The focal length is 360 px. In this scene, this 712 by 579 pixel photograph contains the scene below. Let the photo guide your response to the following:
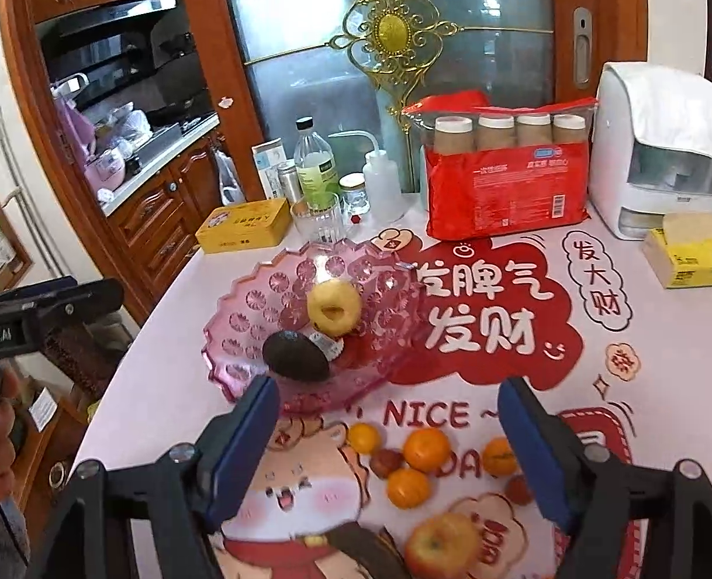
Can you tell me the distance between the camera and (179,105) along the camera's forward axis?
5.489ft

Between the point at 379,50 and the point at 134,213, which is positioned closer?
the point at 379,50

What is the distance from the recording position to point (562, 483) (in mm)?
64

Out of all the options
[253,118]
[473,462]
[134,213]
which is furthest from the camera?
[134,213]

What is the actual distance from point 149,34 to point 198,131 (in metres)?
0.883

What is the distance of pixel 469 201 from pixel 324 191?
27.2cm

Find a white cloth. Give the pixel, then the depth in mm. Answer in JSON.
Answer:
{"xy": [674, 140], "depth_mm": 314}

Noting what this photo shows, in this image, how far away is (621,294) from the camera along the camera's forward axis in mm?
411

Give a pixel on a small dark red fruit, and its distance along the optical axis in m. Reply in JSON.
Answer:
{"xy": [386, 462], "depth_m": 0.311}

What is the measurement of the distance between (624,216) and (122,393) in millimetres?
857

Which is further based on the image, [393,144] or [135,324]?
[135,324]

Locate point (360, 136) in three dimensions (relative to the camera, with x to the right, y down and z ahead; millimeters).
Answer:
(6, -308, 676)

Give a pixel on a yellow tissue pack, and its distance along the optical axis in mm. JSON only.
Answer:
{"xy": [685, 251], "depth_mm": 363}

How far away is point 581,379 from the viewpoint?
34.3 cm

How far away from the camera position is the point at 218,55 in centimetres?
57.0

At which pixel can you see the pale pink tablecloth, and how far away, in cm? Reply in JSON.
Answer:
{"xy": [680, 379], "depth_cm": 29.2}

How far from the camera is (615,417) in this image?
297mm

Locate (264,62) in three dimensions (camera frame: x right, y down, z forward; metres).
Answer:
(-0.196, -0.455, 0.603)

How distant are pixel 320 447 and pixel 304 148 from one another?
0.499 metres

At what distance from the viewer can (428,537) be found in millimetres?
231

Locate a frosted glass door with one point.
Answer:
[387, 28]

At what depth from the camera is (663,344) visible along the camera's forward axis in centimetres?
33.5
